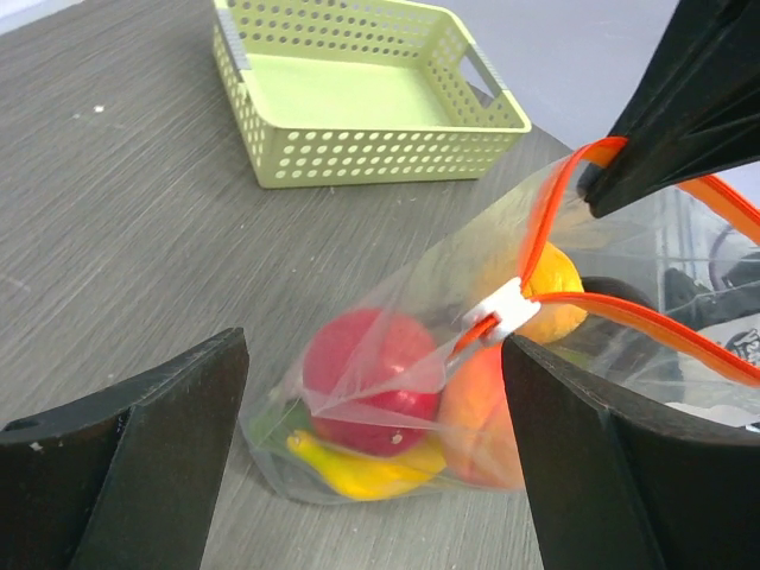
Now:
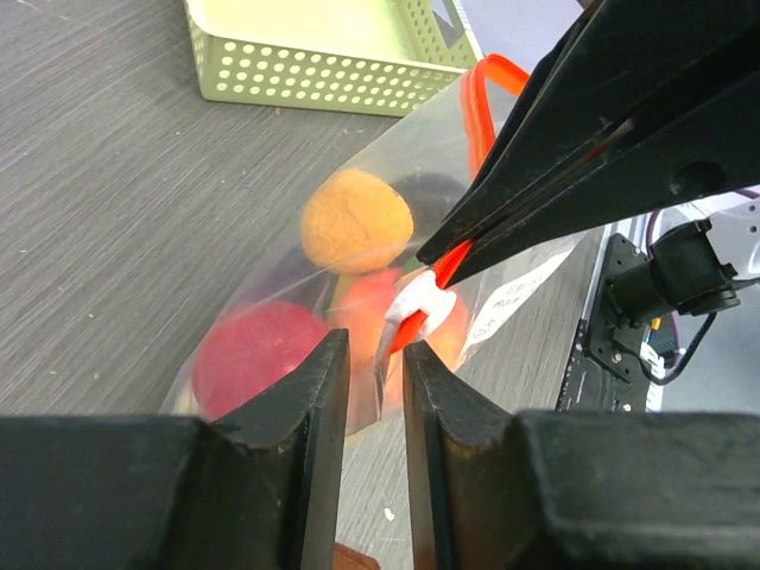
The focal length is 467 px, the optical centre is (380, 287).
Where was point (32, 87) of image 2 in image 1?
[98, 200]
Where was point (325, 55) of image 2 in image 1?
[383, 132]
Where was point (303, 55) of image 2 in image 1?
[362, 134]
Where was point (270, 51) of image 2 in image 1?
[330, 135]
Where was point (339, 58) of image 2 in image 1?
[395, 133]
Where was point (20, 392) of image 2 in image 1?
hidden
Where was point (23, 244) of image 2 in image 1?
[109, 368]
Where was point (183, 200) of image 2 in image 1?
[259, 296]
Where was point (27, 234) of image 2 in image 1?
[112, 356]
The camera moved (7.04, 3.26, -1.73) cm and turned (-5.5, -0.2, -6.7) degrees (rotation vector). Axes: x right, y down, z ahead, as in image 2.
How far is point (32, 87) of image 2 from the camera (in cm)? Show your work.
Same point in image 1: (98, 200)
Lens distortion: small
Corrected for the turn = (98, 200) rotated by (5.5, 0.2, 6.7) degrees = (108, 120)
Shift in x = 108 - 32 = 76 px
Pixels from centre = 108 - 380 = -272 px
Depth = (focal length * move right - pixels from centre * move ahead) / shift = (467 * 7.04 - (-272) * (-1.73)) / 76 = (3287.68 - 470.56) / 76 = 2817.12 / 76 = 37.1 cm
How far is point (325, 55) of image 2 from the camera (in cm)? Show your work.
Same point in image 1: (383, 132)
Lens distortion: small
Corrected for the turn = (383, 132) rotated by (5.5, 0.2, 6.7) degrees = (406, 82)
Shift in x = 406 - 325 = 81 px
Pixels from centre = 406 - 380 = 26 px
Depth = (focal length * move right - pixels from centre * move ahead) / shift = (467 * 7.04 - 26 * (-1.73)) / 81 = (3287.68 - (-44.98)) / 81 = 3332.66 / 81 = 41.1 cm
